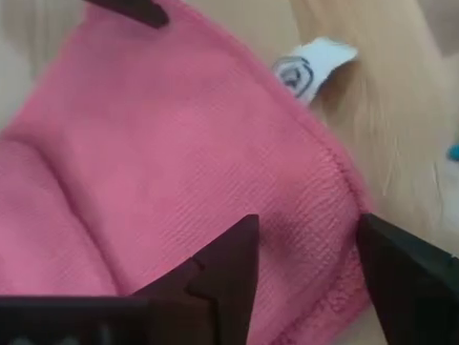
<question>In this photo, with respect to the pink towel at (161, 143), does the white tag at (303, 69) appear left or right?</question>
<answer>Right</answer>
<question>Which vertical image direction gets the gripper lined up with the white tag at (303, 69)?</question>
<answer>Up</answer>
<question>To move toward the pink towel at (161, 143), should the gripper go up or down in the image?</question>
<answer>Up</answer>
